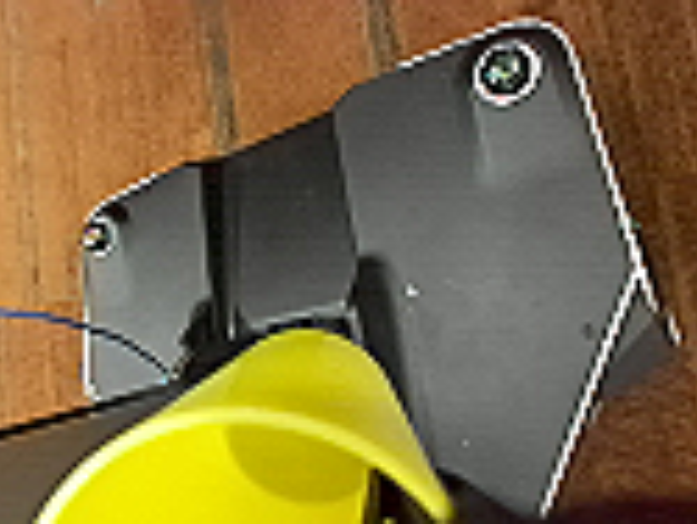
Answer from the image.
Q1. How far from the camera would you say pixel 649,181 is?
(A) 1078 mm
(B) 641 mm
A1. (B)

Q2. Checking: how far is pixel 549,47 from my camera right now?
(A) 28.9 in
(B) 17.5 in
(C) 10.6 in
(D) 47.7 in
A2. (B)

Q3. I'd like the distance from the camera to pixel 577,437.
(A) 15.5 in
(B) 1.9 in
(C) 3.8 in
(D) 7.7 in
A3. (A)

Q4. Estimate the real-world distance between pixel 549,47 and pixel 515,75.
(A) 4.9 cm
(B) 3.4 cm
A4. (B)

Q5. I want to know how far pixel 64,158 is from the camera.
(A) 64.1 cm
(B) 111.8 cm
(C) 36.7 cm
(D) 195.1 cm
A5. (B)

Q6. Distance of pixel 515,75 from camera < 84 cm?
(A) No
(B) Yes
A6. (B)

